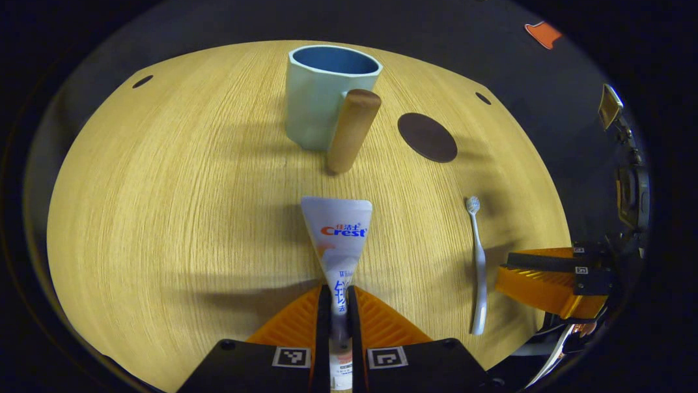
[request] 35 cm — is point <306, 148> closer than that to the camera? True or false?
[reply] True.
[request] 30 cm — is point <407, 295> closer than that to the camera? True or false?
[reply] True.
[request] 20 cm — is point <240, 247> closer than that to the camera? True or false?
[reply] True.
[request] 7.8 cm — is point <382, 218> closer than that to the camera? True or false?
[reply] False.
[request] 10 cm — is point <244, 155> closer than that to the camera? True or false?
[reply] False.
